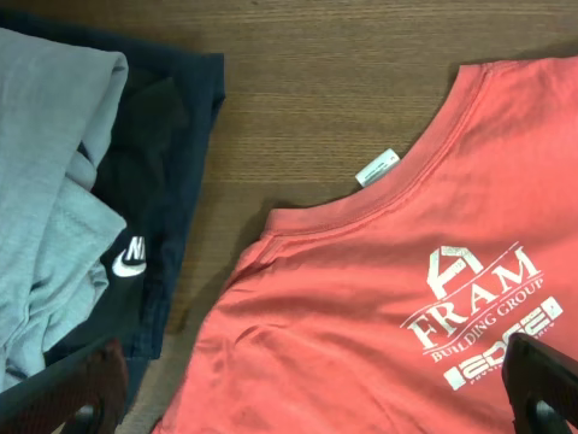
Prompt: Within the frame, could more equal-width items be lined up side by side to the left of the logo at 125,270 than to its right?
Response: no

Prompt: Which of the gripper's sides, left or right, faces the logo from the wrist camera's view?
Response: left

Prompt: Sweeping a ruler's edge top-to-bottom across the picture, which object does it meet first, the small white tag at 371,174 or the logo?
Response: the small white tag

